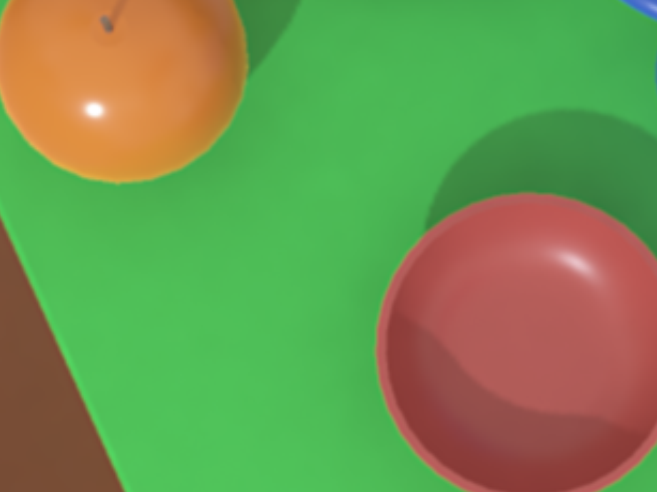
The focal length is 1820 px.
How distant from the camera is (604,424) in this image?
564mm

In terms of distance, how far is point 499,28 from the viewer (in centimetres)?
59.1

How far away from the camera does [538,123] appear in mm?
586

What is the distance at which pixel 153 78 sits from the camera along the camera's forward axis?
0.522 m

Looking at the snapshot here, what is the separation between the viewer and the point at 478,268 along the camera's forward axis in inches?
22.58
